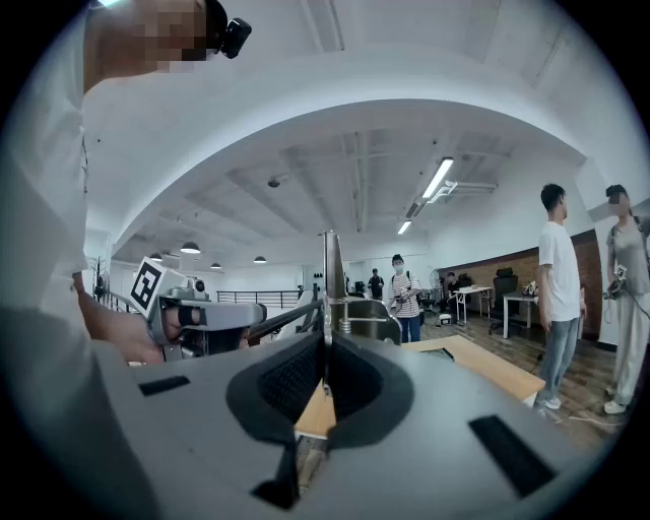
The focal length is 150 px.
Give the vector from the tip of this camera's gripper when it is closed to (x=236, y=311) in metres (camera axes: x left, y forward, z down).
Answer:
(0.094, 0.051, 0.008)

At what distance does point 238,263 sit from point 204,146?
5625 mm

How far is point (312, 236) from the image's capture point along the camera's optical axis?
5752 millimetres

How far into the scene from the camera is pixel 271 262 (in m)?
5.687

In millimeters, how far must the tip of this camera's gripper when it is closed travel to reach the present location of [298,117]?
1031

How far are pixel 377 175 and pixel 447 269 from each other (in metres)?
3.938

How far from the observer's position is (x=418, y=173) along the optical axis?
2.798m

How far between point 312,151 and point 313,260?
372.2 cm

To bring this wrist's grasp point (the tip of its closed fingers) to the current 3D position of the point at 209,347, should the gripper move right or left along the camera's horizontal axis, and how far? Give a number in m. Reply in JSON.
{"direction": "left", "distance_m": 0.149}

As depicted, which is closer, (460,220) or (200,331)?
(200,331)

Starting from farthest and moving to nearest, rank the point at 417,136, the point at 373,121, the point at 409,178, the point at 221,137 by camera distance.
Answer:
the point at 409,178
the point at 417,136
the point at 221,137
the point at 373,121

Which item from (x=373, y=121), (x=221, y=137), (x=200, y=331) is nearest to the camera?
(x=200, y=331)

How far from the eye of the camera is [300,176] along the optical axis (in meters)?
3.004

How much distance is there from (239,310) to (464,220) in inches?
196.19

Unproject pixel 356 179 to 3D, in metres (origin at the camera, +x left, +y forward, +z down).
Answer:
(-0.726, 3.139, -1.748)

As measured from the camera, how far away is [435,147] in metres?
2.031

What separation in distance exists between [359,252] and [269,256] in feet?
11.210

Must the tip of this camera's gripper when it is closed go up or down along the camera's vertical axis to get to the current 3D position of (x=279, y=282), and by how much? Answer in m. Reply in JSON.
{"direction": "down", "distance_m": 0.858}

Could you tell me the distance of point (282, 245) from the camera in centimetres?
575.4

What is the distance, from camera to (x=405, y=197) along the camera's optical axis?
3.848 meters

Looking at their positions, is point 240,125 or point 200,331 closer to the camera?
point 200,331

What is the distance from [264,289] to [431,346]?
18.047 ft

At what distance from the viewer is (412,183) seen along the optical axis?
3.176 meters

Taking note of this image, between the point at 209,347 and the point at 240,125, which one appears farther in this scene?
the point at 240,125

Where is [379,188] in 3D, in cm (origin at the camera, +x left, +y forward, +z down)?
(-138.2, 353.2, -175.1)

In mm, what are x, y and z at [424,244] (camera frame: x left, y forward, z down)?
(-3929, 5410, -548)

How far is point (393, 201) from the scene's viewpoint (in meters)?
4.113
